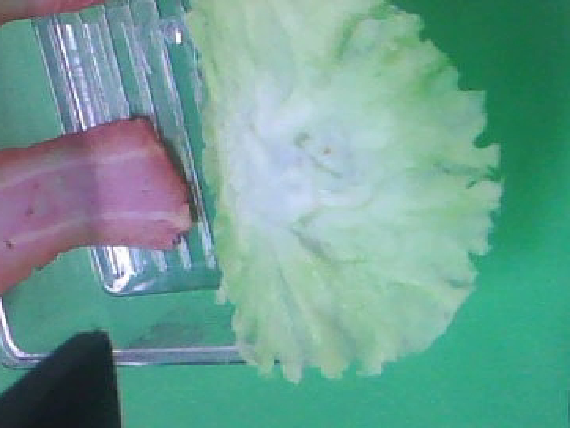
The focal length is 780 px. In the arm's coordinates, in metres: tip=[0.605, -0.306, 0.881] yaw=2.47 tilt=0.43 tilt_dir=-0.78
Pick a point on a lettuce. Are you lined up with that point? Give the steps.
Lettuce: pixel (331, 162)
Going straight down, the gripper lands at: (465, 204)
Gap right in the image ~ -0.036 m
Gap up in the image ~ 0.006 m
Image right, in the arm's axes = (cos(yaw), sin(yaw)) = (cos(2.47), sin(2.47)) = (-0.783, 0.622)
Image up, in the arm's axes = (-sin(yaw), cos(yaw)) = (-0.622, -0.783)
Move = gap right * image right + gap up * image up = -0.036 * (-0.783, 0.622) + 0.006 * (-0.622, -0.783) = (0.024, -0.027) m
New position = tip + move = (0.605, -0.306) + (0.024, -0.027) = (0.629, -0.333) m
Distance to move = sqrt(0.024**2 + (-0.027)**2) = 0.036 m
Lined up (within 0.02 m)? 0.036 >= 0.02, so no
